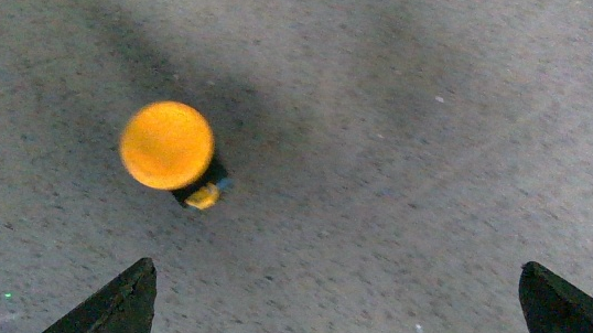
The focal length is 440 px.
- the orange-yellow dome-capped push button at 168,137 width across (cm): 3.7
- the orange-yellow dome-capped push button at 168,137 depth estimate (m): 0.178
